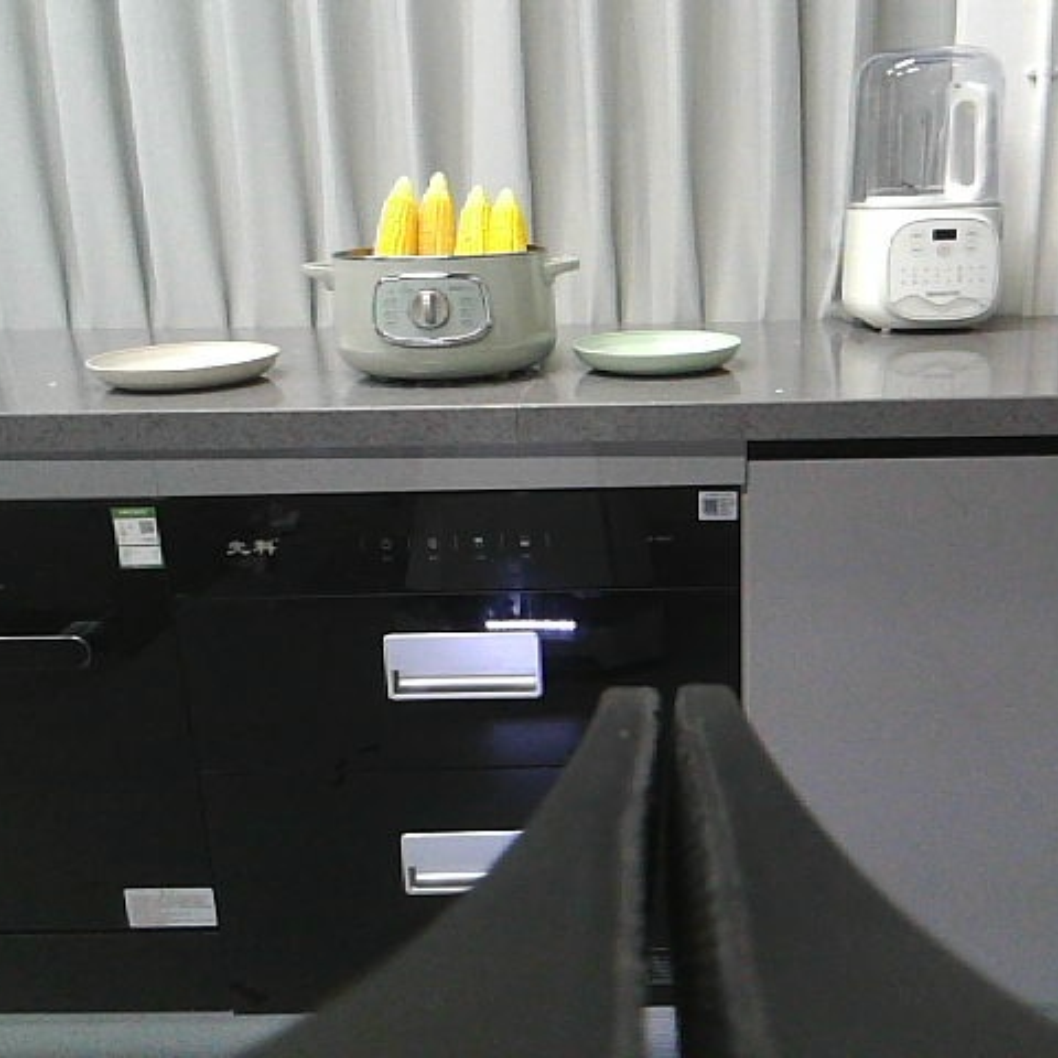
Q1. How long is the white blender please?
A1. 0.36 m

Q2. Hey, how wide's the white blender?
A2. 0.21 m

Q3. Of the two, the white blender and the pot, which is closest to the camera?
A3. The pot

Q4. If you stretched a string from the white blender straight to the pot, how long would it be?
A4. 0.70 m

